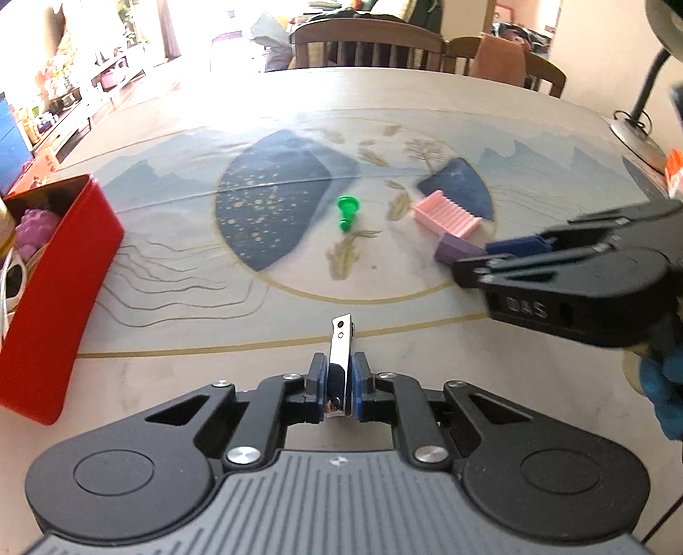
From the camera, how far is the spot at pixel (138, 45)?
Around 2.48 m.
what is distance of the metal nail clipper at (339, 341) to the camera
Looks like 0.16 m.
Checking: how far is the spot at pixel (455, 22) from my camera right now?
About 1.38 m.
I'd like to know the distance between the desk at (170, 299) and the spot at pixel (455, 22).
My estimate is 2.18 m.
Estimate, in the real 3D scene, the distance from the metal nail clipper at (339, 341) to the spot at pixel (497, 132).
Just about 0.35 m.
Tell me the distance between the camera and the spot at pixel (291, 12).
About 2.75 m.
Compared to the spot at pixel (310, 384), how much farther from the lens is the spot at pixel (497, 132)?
Approximately 0.23 m.
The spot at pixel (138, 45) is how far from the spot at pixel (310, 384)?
roughly 4.50 m
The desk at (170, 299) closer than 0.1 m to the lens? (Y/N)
N
